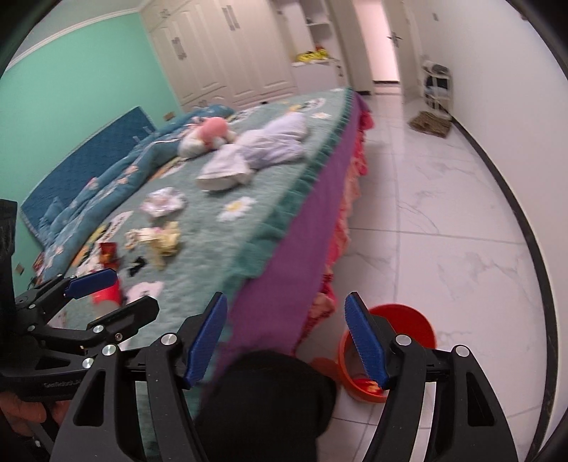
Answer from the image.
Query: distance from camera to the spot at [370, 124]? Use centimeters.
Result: Around 124.1 cm
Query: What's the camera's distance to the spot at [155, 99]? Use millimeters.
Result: Around 1968 mm
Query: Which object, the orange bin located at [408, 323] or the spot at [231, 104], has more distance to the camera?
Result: The spot at [231, 104]
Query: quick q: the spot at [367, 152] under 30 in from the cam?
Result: No
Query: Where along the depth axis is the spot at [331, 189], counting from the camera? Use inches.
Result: Around 22.2 in
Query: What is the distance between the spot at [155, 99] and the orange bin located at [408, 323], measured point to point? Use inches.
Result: Around 123.4 in
